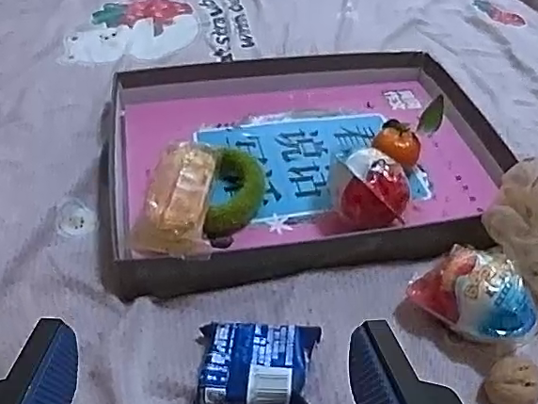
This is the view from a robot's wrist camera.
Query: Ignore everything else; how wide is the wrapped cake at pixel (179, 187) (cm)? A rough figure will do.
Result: about 4 cm
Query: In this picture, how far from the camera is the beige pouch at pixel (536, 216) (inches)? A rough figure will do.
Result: about 12 in
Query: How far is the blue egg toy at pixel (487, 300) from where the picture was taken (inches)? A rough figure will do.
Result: about 11 in
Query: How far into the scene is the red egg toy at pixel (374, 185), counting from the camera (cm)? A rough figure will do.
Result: about 36 cm
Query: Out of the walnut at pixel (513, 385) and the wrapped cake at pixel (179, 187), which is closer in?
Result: the walnut
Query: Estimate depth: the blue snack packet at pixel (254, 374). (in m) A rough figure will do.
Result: about 0.29 m
